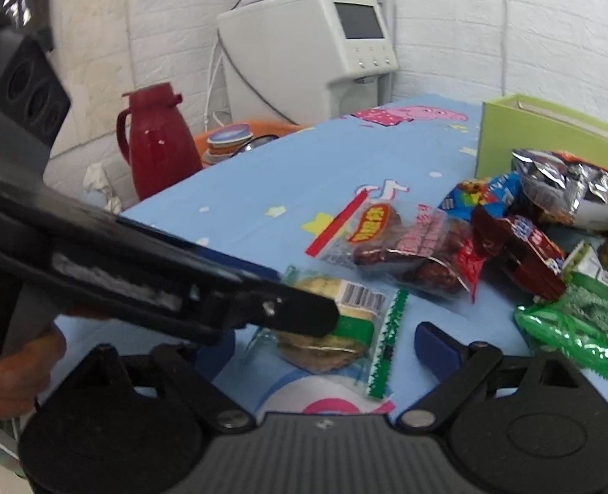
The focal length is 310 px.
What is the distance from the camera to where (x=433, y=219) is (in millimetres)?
184

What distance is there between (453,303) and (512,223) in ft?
0.194

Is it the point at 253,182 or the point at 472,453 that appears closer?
the point at 472,453

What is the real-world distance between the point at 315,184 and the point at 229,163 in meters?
0.138

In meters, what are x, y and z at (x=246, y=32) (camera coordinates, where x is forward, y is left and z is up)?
(0.699, 0.166, 0.577)

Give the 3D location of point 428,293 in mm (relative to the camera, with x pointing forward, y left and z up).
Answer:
(162, -68, -26)

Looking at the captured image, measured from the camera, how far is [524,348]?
133 millimetres

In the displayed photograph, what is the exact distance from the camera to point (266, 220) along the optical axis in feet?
0.850

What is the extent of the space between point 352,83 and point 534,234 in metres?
0.658

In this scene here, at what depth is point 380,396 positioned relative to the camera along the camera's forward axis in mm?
127

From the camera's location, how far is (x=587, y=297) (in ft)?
0.388

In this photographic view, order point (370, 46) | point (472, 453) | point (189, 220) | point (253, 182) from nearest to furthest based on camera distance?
1. point (472, 453)
2. point (189, 220)
3. point (253, 182)
4. point (370, 46)

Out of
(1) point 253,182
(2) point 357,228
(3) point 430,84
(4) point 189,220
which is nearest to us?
(2) point 357,228

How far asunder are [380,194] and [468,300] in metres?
0.148

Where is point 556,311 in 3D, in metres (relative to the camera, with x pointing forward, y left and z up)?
(0.116, -0.124, -0.032)

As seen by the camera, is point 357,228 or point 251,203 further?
point 251,203

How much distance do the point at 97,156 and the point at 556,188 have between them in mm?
1007

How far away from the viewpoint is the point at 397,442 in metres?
0.048

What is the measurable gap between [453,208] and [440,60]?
63.8 centimetres

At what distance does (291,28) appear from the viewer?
606 mm

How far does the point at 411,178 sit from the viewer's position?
30.3cm

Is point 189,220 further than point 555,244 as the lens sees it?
Yes

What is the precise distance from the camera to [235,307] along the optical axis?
0.087 m
